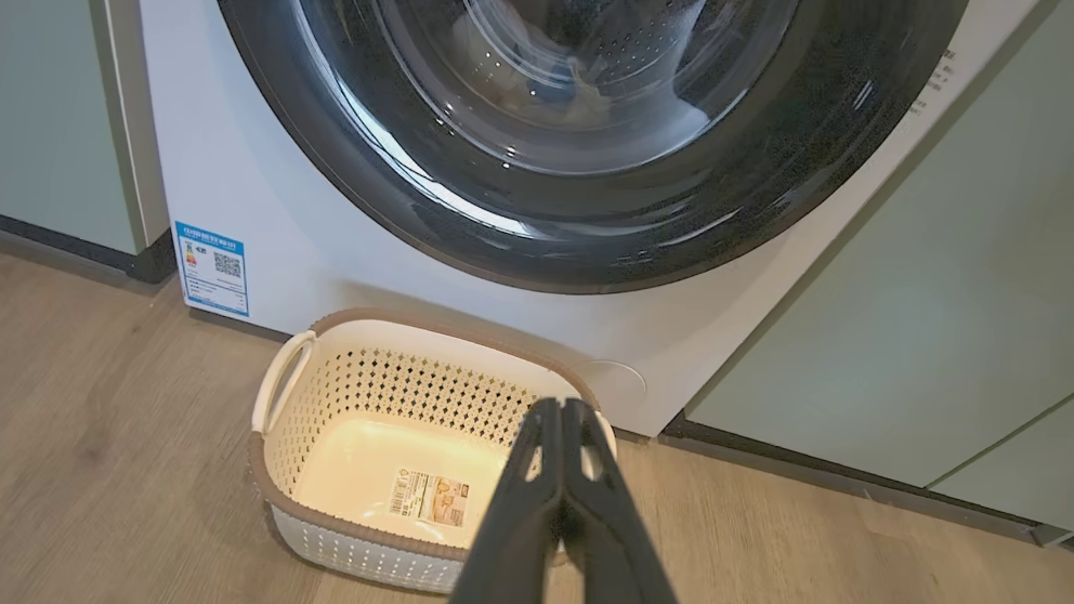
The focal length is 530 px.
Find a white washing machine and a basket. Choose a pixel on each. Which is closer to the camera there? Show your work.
White washing machine: pixel (552, 153), depth ≈ 45.5 cm
Basket: pixel (394, 398), depth ≈ 59.9 cm
Compare the depths: 45.5 < 59.9
Closer to the camera: white washing machine
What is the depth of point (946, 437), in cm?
69.1
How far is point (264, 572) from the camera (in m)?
0.472
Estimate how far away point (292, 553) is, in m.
0.489
